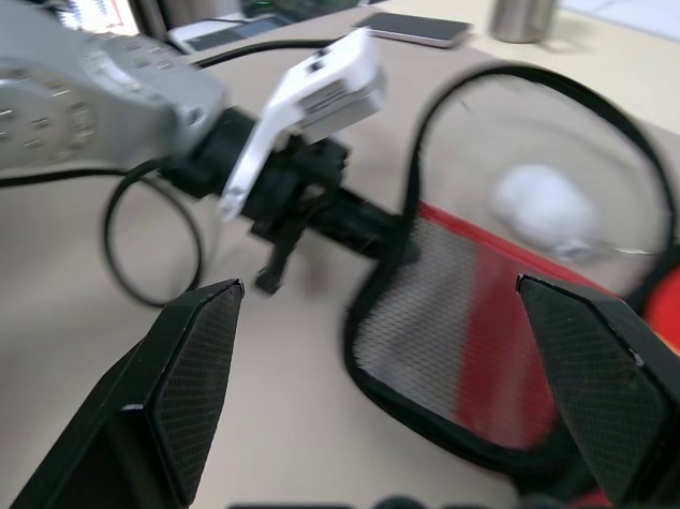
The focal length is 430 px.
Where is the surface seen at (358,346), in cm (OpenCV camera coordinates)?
(1.1, 5.3, 24.3)

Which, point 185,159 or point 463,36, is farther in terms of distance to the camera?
point 463,36

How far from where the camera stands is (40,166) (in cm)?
17.8

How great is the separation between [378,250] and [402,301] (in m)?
0.038

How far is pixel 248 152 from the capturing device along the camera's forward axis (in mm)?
188

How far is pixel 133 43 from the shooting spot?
0.199m

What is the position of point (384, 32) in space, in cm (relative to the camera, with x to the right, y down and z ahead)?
(6.1, -30.6, 58.2)

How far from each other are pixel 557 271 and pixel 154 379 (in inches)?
9.39

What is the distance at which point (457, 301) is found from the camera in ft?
0.836

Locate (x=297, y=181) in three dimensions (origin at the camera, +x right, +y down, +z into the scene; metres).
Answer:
(-0.021, -0.036, 0.208)

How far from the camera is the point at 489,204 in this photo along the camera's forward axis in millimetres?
311

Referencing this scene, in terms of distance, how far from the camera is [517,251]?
0.868 feet

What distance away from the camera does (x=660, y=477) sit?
0.063 meters

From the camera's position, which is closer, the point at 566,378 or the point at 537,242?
the point at 566,378

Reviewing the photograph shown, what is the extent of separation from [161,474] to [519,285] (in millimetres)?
89

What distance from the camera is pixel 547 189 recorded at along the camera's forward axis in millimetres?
272

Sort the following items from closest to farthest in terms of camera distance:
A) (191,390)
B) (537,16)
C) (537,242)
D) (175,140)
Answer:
(191,390), (175,140), (537,242), (537,16)

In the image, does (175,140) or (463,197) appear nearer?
(175,140)

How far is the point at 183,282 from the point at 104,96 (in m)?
0.133

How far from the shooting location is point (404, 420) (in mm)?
218

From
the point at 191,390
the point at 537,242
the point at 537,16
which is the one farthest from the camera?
the point at 537,16

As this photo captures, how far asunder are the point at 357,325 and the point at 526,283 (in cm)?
15.5
